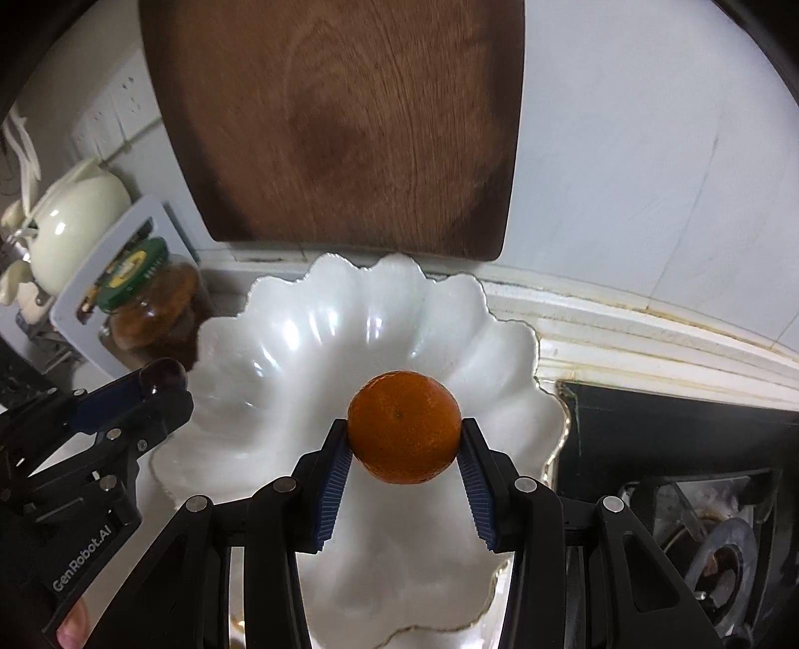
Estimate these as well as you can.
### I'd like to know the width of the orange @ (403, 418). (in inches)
1.6 inches

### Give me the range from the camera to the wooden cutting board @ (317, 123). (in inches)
5.7 inches

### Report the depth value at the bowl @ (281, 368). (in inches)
10.1 inches

